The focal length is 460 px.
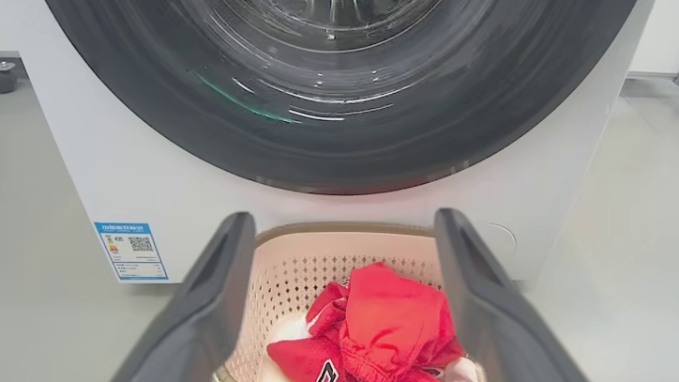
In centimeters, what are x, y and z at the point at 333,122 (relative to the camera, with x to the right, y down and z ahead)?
(-0.5, -6.5, 43.6)

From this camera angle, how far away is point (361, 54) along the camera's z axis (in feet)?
1.45

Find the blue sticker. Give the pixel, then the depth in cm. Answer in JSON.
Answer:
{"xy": [132, 252], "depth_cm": 60.9}

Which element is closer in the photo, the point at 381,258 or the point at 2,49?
the point at 381,258

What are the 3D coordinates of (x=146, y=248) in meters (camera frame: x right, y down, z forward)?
(-0.252, 0.076, 0.605)

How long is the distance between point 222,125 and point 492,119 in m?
0.25

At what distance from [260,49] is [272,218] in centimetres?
20.6

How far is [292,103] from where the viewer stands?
17.31 inches

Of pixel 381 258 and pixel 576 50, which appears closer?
pixel 576 50

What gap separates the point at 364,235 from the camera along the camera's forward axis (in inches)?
21.52

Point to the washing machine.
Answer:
(86, 190)

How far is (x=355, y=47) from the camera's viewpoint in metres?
0.44

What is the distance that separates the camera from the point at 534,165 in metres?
0.51

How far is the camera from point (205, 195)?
1.787 ft

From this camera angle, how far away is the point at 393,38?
43.5 cm

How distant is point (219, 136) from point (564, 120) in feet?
1.15

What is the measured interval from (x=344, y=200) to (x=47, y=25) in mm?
349

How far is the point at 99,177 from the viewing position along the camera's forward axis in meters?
0.53

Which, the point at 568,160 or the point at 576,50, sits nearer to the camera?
the point at 576,50
